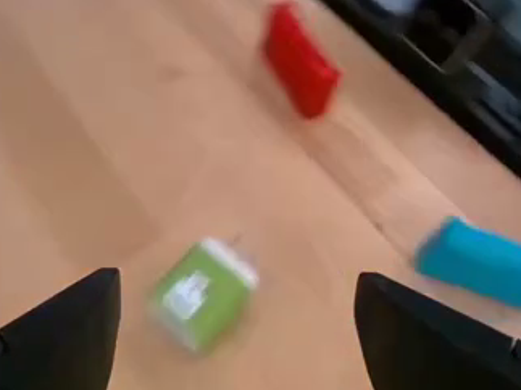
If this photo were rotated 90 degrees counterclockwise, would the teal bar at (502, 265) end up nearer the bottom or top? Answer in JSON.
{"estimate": "top"}
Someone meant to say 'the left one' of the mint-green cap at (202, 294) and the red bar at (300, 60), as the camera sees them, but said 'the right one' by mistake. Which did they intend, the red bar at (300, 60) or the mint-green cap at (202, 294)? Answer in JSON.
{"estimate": "the mint-green cap"}
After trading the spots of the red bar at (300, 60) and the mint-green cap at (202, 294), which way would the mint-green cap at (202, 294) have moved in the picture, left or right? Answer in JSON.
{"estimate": "right"}
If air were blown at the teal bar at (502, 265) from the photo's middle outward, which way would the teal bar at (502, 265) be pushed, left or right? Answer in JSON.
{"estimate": "right"}
